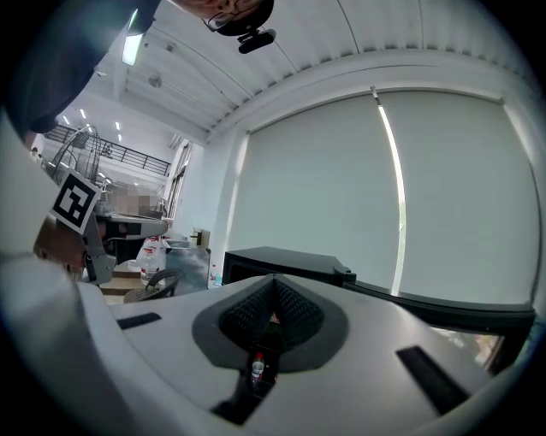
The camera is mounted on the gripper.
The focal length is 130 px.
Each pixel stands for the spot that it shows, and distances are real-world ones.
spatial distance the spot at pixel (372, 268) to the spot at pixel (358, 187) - 0.69 meters.
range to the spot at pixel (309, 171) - 1.31 meters.
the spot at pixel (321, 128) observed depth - 1.30 meters.
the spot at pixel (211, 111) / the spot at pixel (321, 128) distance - 2.27 meters.
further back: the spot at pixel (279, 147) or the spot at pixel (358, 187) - The spot at pixel (279, 147).
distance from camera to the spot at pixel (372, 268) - 0.84 meters.
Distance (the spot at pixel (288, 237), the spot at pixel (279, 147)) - 1.21 meters.
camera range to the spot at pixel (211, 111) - 2.01 meters.
